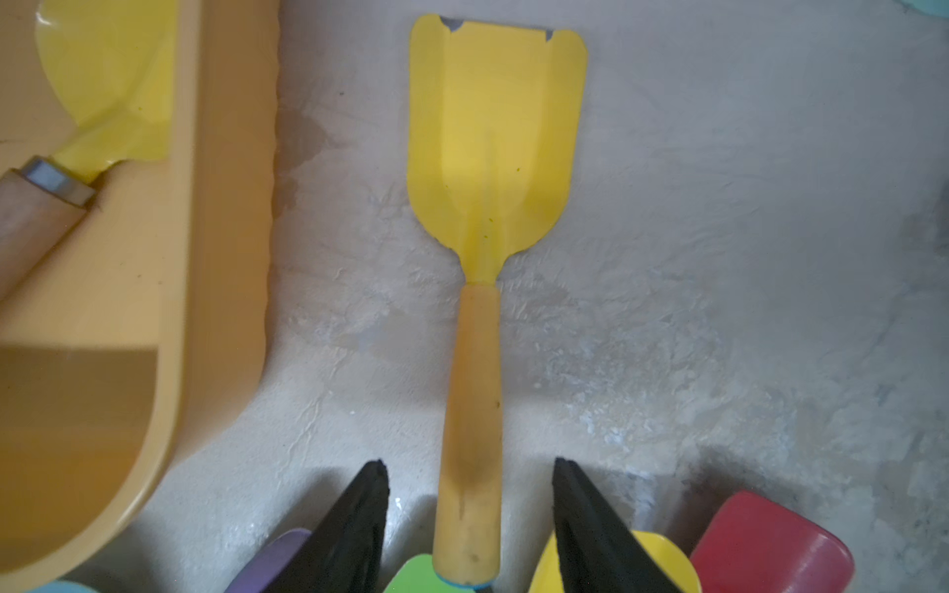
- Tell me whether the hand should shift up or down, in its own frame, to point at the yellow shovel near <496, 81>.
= up
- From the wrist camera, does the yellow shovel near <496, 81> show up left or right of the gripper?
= right
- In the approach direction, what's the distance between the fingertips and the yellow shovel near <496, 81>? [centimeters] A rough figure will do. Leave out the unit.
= 11
